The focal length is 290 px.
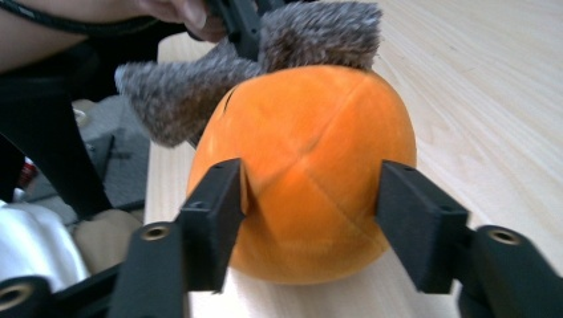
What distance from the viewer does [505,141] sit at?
0.227 metres

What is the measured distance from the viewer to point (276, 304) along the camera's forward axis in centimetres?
16.8

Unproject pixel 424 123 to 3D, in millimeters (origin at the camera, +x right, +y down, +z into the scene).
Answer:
(125, -31, 252)

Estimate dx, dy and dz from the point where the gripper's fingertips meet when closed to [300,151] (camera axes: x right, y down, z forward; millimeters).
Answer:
(-3, -9, -21)

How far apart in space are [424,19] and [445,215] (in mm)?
404

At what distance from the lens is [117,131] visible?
1.405 meters

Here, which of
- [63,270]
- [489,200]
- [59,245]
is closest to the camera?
[489,200]

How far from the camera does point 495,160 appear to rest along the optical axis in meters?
0.216

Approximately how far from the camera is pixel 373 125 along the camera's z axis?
0.099 m

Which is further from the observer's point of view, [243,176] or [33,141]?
[33,141]

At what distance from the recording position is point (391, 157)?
0.102 meters

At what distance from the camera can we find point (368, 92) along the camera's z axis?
10.0 cm

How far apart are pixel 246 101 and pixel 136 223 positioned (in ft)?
0.881

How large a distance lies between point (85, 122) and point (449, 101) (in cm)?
170.5

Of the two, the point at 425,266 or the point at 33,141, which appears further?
the point at 33,141

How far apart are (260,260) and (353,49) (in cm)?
9.5

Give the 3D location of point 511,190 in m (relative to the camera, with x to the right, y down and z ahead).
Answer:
(0.159, 0.022, 0.198)

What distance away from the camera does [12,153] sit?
35.81 inches

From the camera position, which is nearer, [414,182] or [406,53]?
[414,182]

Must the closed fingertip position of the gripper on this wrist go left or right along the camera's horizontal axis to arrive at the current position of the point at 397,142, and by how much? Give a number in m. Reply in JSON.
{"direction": "right", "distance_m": 0.034}

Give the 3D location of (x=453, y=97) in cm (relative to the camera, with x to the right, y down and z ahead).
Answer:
(16.2, -5.8, 27.0)

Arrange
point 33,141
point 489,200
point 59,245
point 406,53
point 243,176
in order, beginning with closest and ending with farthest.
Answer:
point 243,176, point 489,200, point 59,245, point 406,53, point 33,141

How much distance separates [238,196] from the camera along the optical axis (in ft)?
0.292

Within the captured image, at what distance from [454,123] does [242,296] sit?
0.220m

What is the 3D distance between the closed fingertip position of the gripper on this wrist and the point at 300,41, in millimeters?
62

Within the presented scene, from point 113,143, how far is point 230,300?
4.593 ft

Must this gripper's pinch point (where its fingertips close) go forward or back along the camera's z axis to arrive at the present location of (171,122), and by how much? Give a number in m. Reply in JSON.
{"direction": "forward", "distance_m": 0.044}
